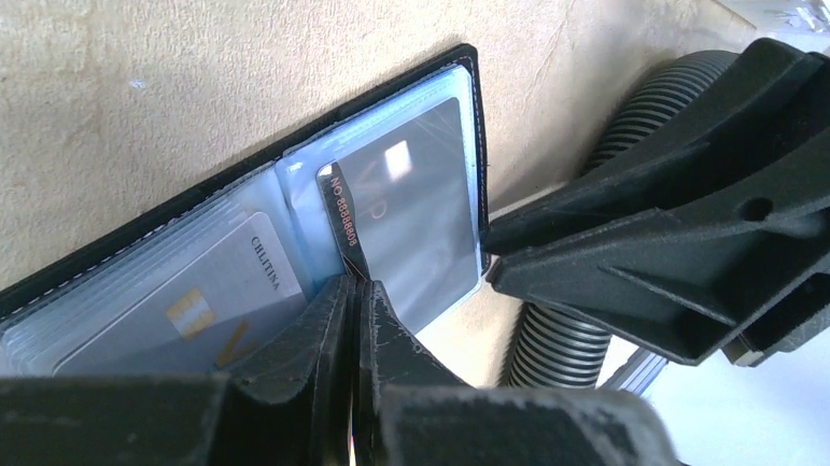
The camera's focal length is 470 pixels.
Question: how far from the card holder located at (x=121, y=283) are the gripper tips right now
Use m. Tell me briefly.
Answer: Distance is 0.070 metres.

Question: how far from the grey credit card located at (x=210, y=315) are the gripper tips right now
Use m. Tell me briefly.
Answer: Distance is 0.051 metres.

